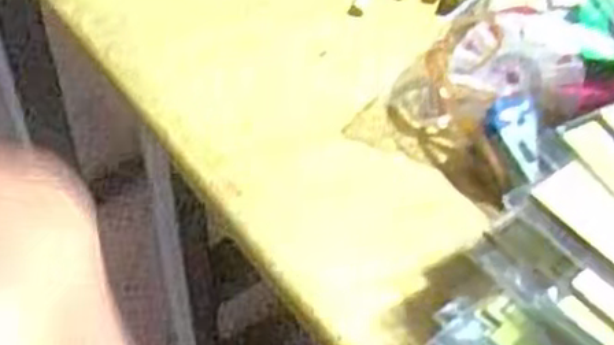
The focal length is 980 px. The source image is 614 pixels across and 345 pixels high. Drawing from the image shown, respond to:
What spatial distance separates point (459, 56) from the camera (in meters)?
0.30

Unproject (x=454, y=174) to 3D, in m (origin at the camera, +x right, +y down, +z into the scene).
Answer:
(0.044, 0.001, 0.294)

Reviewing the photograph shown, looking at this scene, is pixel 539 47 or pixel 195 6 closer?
pixel 539 47

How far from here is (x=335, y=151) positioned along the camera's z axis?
0.30 m

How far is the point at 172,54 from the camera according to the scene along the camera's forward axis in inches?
12.62

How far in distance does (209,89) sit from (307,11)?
0.05 metres

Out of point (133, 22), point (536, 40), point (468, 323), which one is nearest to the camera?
point (468, 323)

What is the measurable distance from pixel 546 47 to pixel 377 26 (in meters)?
0.06

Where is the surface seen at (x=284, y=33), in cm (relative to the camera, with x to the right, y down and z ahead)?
(-0.8, -4.7, 32.9)

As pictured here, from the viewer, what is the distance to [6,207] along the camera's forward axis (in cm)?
19.1

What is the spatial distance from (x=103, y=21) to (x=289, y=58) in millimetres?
64

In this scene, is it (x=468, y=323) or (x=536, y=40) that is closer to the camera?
(x=468, y=323)

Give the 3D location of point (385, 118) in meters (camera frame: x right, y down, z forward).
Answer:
(0.025, -0.017, 0.306)

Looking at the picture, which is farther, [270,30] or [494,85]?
[270,30]

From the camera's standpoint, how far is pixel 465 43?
0.30 meters

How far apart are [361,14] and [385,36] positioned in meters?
0.01

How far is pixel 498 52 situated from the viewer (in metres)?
0.30

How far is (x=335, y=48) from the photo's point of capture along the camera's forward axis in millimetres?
326

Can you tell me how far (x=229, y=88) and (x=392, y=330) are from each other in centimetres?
9.9

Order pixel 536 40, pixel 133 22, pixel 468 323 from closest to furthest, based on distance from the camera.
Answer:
1. pixel 468 323
2. pixel 536 40
3. pixel 133 22

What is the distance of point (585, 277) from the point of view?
0.696 ft

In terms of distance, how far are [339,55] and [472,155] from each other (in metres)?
0.06

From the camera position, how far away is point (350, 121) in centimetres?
30.6
